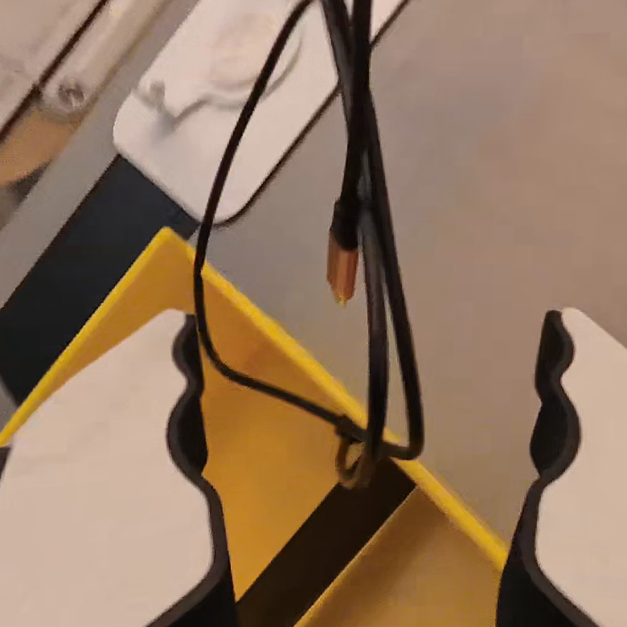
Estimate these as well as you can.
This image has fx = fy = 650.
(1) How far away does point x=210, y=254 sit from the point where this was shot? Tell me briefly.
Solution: Roughly 44.2 centimeters.
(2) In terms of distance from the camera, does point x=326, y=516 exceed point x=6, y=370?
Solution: no
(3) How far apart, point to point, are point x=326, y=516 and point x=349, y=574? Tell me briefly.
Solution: About 3.6 centimeters apart.
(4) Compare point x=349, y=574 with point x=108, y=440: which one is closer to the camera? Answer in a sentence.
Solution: That's point x=108, y=440.
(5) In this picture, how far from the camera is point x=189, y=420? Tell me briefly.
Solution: Approximately 9.8 centimeters.
